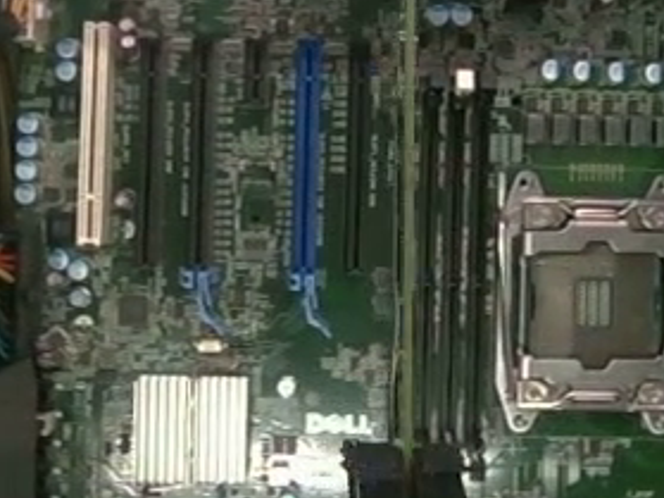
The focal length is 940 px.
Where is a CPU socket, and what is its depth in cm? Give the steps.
Location: (596, 327)
Opposite edges: (597, 198), (597, 411)
Apparent span = 411 - 198 = 213 px
True span ≈ 8.3 cm
Depth = focal length × true span / apparent span = 940 × 8.3 / 213 = 36.6 cm
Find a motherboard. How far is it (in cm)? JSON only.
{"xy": [453, 175], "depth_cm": 37.1}
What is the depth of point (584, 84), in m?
0.37
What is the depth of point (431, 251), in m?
0.37
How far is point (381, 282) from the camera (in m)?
0.37
